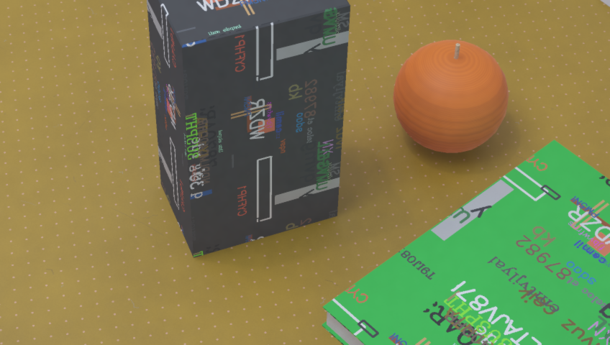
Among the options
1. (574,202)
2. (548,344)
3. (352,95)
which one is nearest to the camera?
(548,344)

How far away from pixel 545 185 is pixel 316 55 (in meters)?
0.178

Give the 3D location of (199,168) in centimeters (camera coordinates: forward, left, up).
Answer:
(73.6, 5.5, 0.2)

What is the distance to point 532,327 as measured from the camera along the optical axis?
740mm

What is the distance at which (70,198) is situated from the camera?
0.816 metres

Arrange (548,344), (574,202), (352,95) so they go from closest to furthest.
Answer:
(548,344) < (574,202) < (352,95)

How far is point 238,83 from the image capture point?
2.300 feet

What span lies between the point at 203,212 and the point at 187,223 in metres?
0.019

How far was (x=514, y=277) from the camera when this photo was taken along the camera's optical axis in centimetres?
76.3

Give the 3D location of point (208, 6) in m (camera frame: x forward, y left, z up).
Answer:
(0.688, 0.047, 0.081)

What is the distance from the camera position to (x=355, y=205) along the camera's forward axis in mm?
817

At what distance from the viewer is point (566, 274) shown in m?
0.765

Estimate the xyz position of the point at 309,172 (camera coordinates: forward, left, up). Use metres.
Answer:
(0.772, -0.003, 0.000)

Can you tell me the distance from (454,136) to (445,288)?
3.95 inches

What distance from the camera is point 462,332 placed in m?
0.737

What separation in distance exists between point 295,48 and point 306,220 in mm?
136

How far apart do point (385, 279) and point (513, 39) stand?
232 millimetres

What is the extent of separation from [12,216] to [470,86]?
0.891 feet

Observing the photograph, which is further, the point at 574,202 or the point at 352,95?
the point at 352,95

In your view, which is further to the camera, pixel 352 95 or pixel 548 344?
pixel 352 95

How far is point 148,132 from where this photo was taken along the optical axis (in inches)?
33.56

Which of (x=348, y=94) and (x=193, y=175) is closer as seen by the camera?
(x=193, y=175)

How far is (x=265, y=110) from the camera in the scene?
2.372ft
